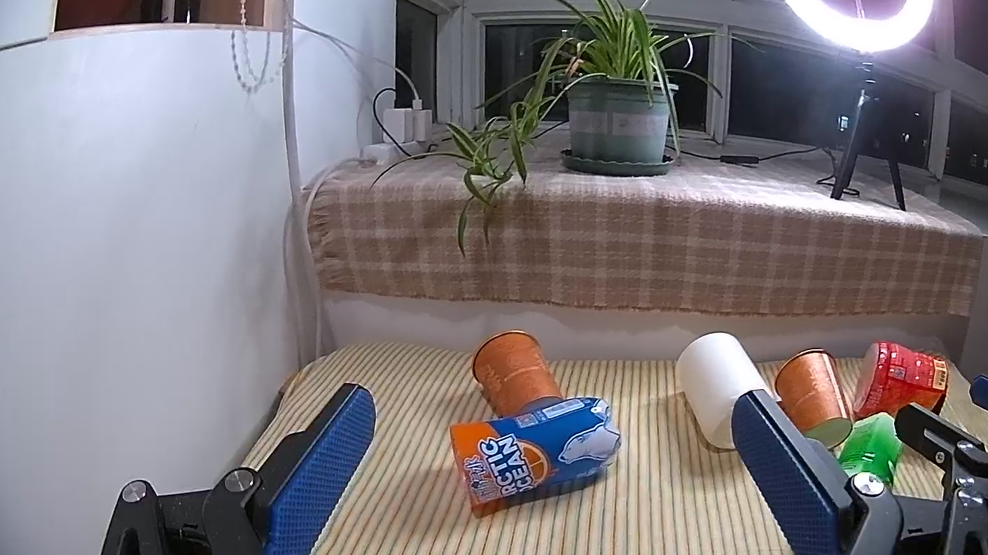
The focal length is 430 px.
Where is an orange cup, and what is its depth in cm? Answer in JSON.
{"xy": [511, 370], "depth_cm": 37.0}
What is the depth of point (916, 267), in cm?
40.8
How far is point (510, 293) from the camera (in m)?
0.472
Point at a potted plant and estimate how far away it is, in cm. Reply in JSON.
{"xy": [612, 70], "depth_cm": 47.0}
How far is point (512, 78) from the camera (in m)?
1.108
